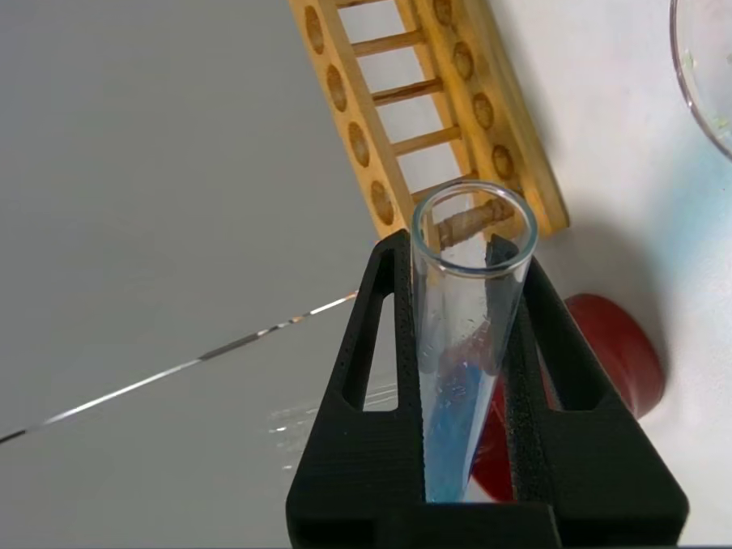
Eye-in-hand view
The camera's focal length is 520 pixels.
Can you tell how far pixel <535, 194> is from the camera in centimeters? Reply in plain English. Answer: From the viewpoint of this photo, pixel <535, 194> is 25.7 cm away.
If you stretched a string from pixel <544, 183> straight to pixel <42, 359>, how long would it be in centimeters? Reply in plain English. Answer: The 3D distance between pixel <544, 183> and pixel <42, 359> comes to 36.7 cm.
If I'm looking through this camera, how far away is pixel <98, 483> in centimeters? Reply in plain English. Answer: The distance from the camera to pixel <98, 483> comes out to 39.8 cm.
How far does pixel <61, 52> lie from the point of view of this shot in centimeters? Reply in plain English. Answer: Looking through the camera, pixel <61, 52> is about 40.9 cm away.
Find the distance between pixel <42, 359> and the camera. I need it in centimeters. Reply in plain English. Answer: The distance from the camera to pixel <42, 359> is 39.5 cm.
Identify the one closer to the camera: pixel <321, 389> or pixel <544, 183>. Reply in plain English. Answer: Of pixel <321, 389> and pixel <544, 183>, the one in front from the camera's view is pixel <544, 183>.
